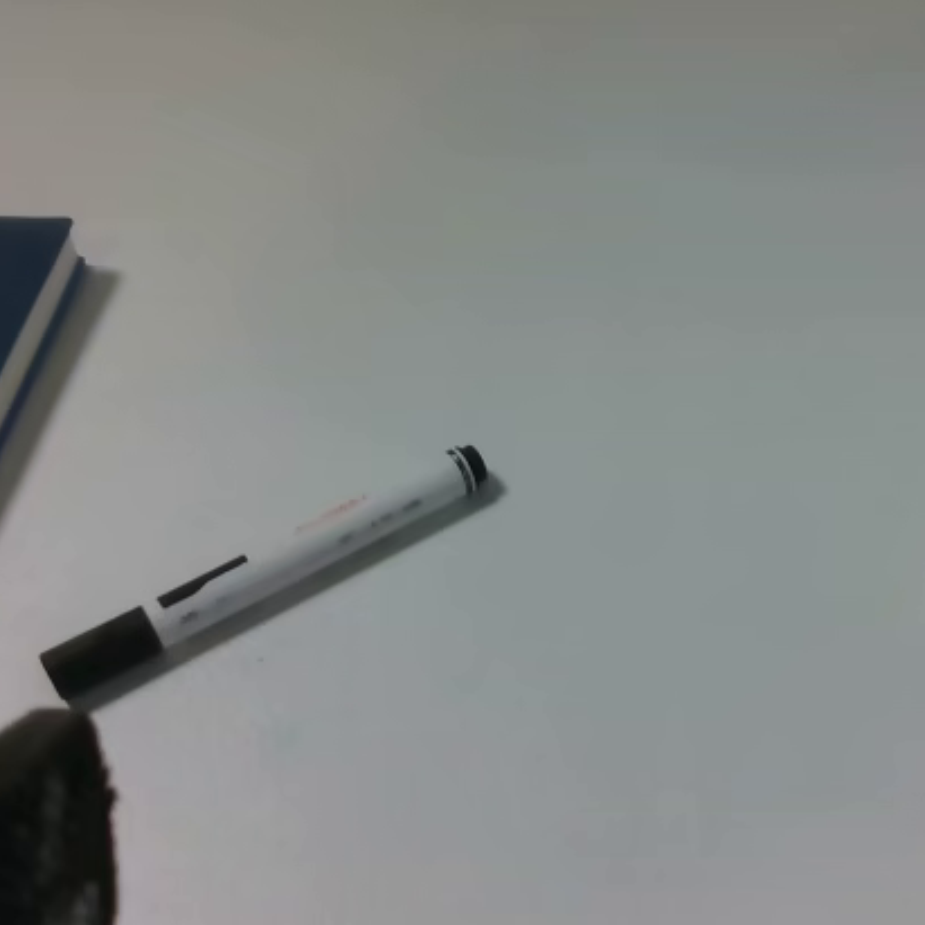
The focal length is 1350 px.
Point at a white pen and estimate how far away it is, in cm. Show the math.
Pixel: (140, 635)
Endpoints: (52, 678), (482, 463)
Span in the image = sqrt((482 - 52)**2 + (678 - 463)**2) = 481 px
True span ~ 14.2 cm
Depth = focal length * true span / span in the image = 1350 * 14.2 / 481 = 39.9 cm
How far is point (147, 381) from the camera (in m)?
0.477
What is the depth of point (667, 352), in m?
0.485
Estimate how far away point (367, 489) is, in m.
0.444
